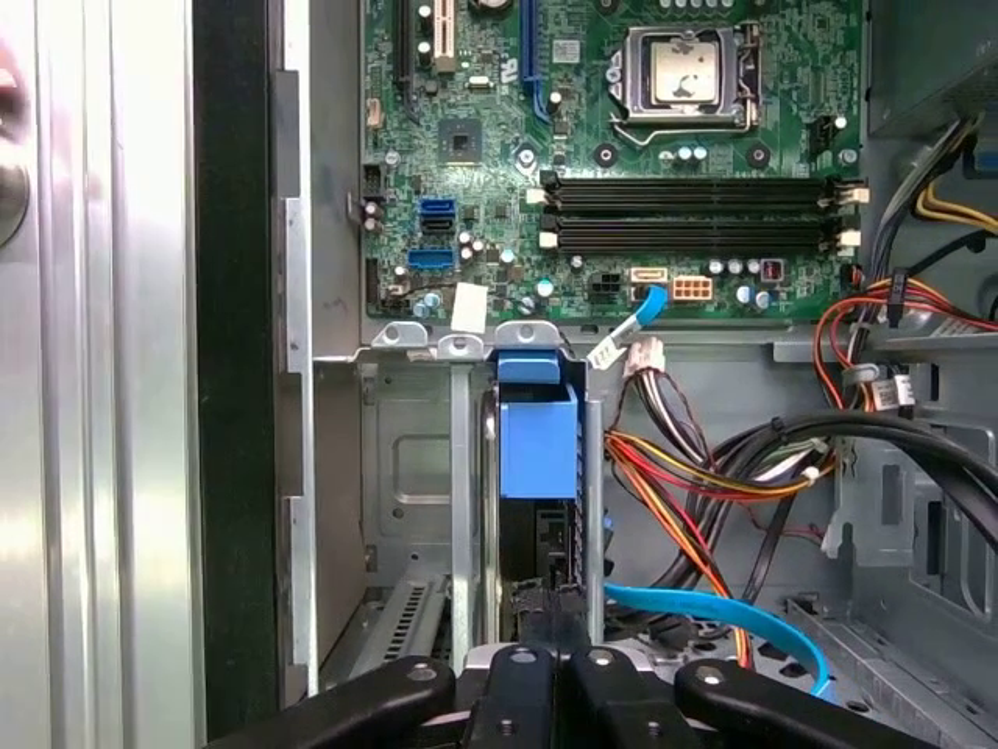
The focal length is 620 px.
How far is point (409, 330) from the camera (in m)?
0.166
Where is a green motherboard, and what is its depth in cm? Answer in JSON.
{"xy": [569, 155], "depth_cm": 30.4}
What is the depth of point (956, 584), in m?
0.301
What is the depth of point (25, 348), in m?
0.329
